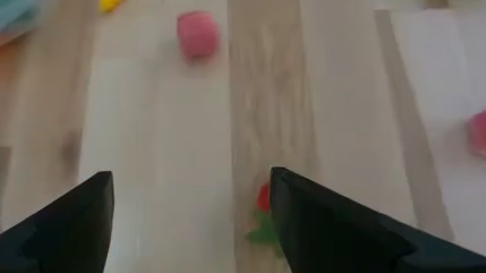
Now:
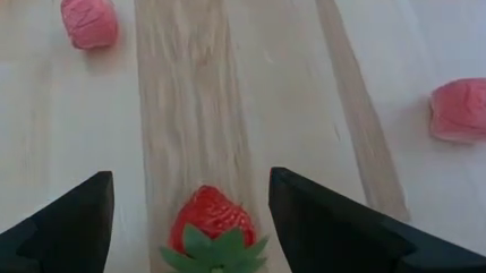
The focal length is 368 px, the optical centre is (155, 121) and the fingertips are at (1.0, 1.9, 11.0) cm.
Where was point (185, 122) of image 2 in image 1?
[266, 121]
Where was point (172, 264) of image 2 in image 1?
[259, 223]
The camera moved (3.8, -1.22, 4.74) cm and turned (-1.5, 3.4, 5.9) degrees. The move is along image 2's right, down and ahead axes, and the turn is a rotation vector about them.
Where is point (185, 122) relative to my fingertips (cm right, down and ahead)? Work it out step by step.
Same point in image 1: (266, 121)
Lens distortion: small
With the camera's turn undone = (266, 121) rotated by (1.5, -3.4, -5.9) degrees = (242, 101)
Parallax in x = 242 − 185 = 57 px
Pixels from centre = 242 − 155 = 87 px
Depth = (focal length × move right − pixels from centre × move ahead) ÷ parallax = (368 × 3.8 − 87 × 4.74) ÷ 57 = (1398.4 − 412.38) ÷ 57 = 986.02 ÷ 57 = 17.3 cm
Right of the camera = (x − centre x) × depth ÷ focal length = (185 − 155) × 17.3 ÷ 368 = 1.4 cm
Down from the camera = (y − centre y) × depth ÷ focal length = (122 − 121) × 17.3 ÷ 368 = 0.0 cm
From the fingertips = (right, down, depth) − fingertips = (1.4, 0.0, 17.3) − (1.0, 1.9, 11.0) = (0.4, -1.9, 6.3) cm
Between the fingers? no
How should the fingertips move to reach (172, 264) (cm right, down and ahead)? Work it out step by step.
Same point in image 1: (259, 223)
Lens distortion: small
With the camera's turn undone = (259, 223) rotated by (1.5, -3.4, -5.9) degrees = (244, 201)
Parallax in x = 244 − 172 = 72 px
Pixels from centre = 244 − 155 = 89 px
Depth = (focal length × move right − pixels from centre × move ahead) ÷ parallax = (368 × 3.8 − 89 × 4.74) ÷ 72 = (1398.4 − 421.86) ÷ 72 = 976.54 ÷ 72 = 13.6 cm
Right of the camera = (x − centre x) × depth ÷ focal length = (172 − 155) × 13.6 ÷ 368 = 0.6 cm
Down from the camera = (y − centre y) × depth ÷ focal length = (264 − 121) × 13.6 ÷ 368 = 5.3 cm
From the fingertips = (right, down, depth) − fingertips = (0.6, 5.3, 13.6) − (1.0, 1.9, 11.0) = (-0.4, 3.4, 2.6) cm
Between the fingers? no
